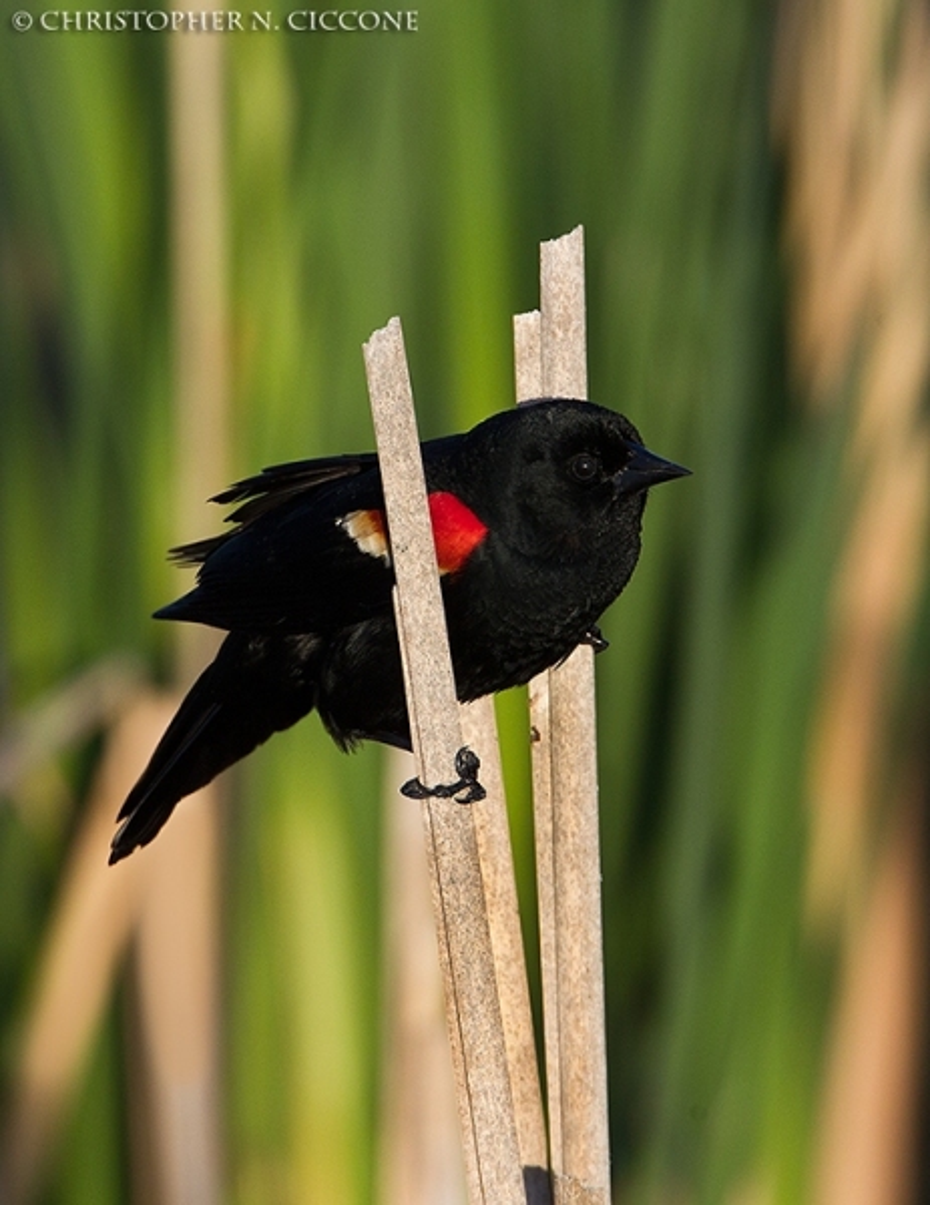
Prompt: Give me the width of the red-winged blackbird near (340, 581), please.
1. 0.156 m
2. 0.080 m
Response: 2.

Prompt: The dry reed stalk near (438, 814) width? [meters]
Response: 0.011 m.

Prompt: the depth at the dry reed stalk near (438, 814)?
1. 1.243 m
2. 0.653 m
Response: 2.

